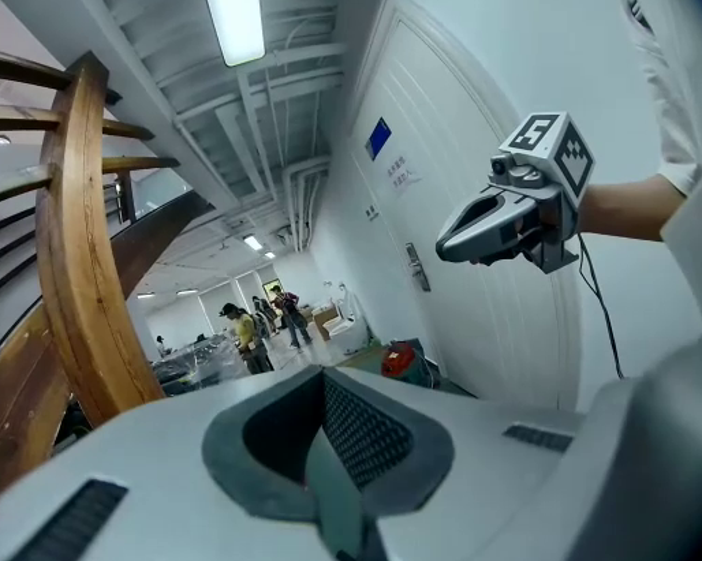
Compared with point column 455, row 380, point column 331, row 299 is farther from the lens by 3.24 m.
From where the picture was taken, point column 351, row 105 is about 1.08 m away.
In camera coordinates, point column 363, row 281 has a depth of 2.74 m.
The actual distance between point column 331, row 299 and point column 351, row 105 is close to 3.98 m.
